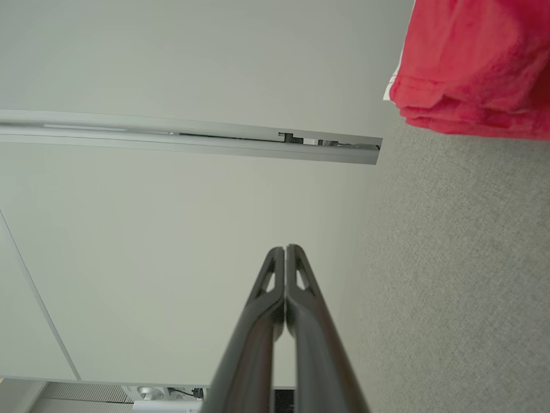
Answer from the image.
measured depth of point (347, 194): 72.1 cm
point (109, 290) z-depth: 85.4 cm
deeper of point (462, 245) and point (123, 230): Point (123, 230)
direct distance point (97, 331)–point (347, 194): 91.7 cm
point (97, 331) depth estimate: 91.4 cm
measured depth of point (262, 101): 66.0 cm
